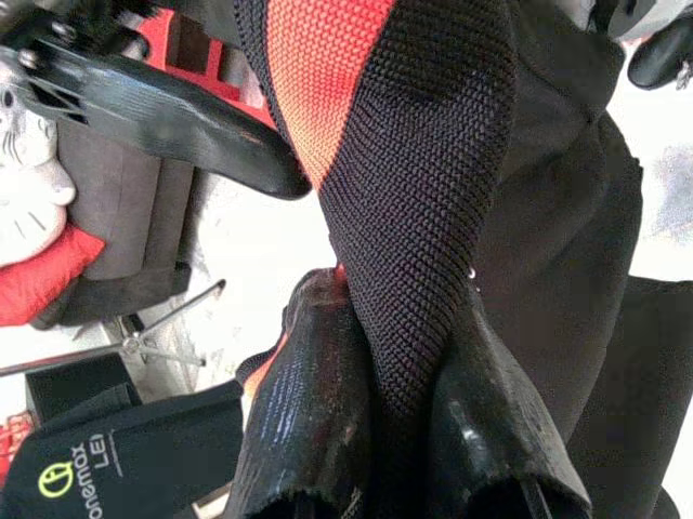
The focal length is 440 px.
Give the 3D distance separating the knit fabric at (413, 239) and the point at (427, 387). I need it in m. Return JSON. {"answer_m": 0.021}
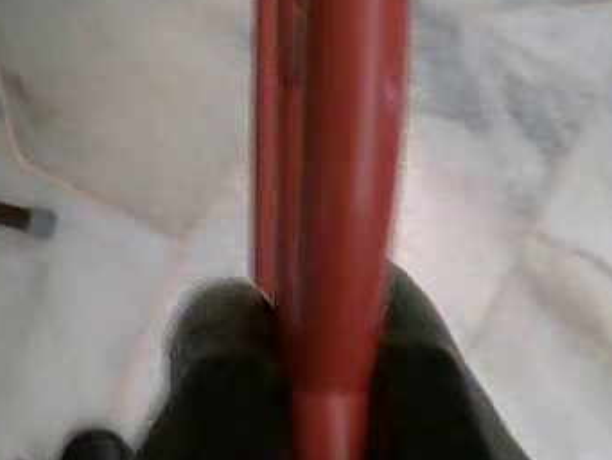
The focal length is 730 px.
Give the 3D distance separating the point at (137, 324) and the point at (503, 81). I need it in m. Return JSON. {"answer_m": 0.418}
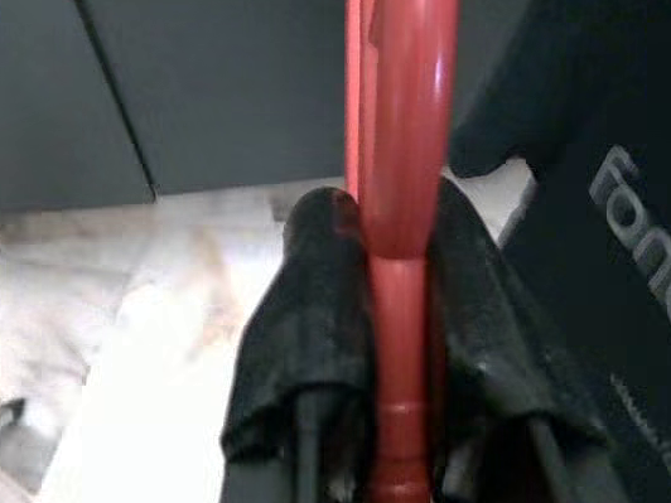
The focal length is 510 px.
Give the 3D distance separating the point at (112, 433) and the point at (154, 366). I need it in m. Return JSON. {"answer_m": 0.113}
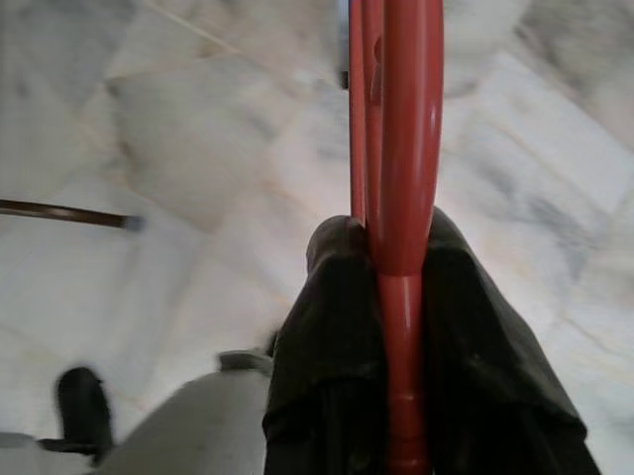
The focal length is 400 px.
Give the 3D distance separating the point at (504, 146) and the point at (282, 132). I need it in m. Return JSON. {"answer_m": 0.377}
